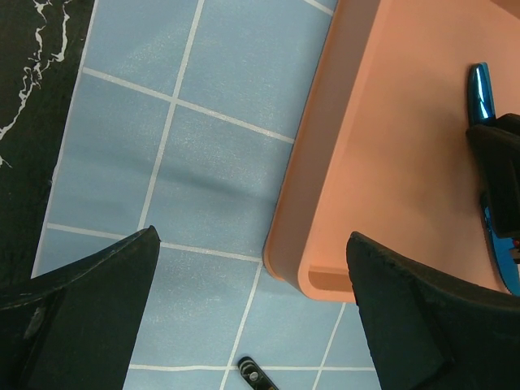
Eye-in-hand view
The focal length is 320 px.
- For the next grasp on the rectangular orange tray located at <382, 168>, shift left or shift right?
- right
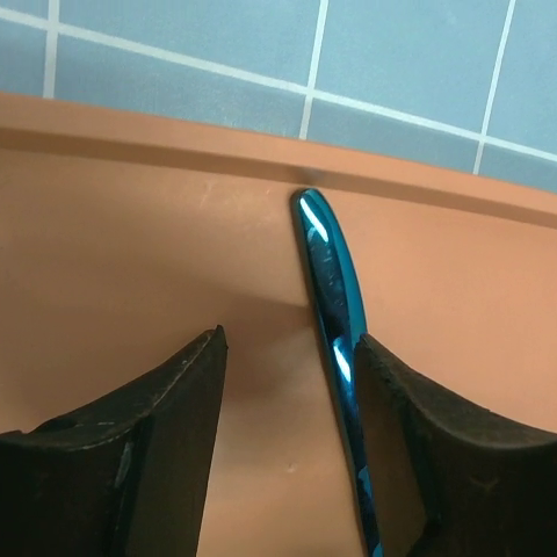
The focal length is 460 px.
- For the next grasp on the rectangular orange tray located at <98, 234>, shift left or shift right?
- left
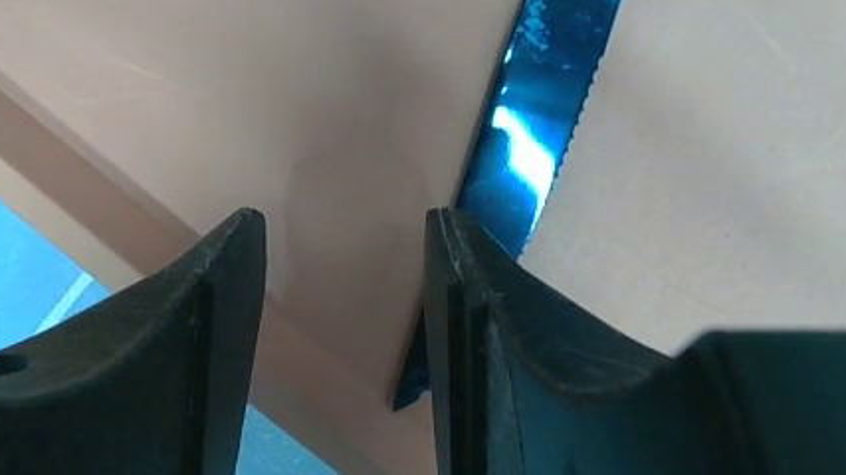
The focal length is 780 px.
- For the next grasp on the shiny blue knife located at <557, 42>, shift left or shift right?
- right
